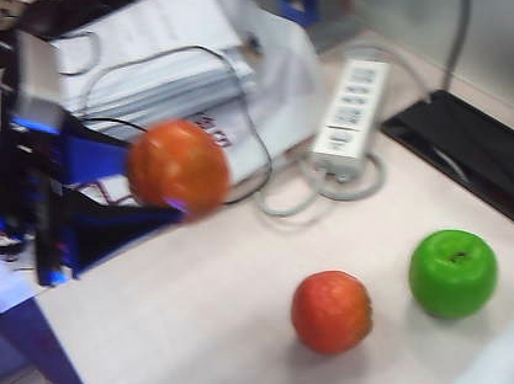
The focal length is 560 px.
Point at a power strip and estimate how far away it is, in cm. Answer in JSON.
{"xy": [340, 147], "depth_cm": 64.0}
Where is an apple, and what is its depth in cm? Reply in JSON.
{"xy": [452, 273], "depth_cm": 48.7}
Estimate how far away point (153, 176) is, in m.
0.393
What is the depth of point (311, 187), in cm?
66.7
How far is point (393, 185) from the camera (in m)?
0.655
